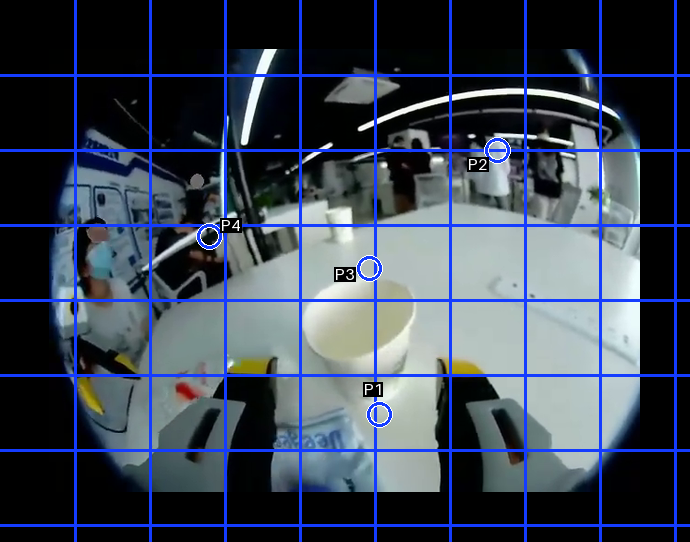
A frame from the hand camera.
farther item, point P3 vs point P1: Point P3.
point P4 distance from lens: 35.7 cm.
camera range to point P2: 116.6 cm.
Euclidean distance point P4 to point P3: 37.2 cm.
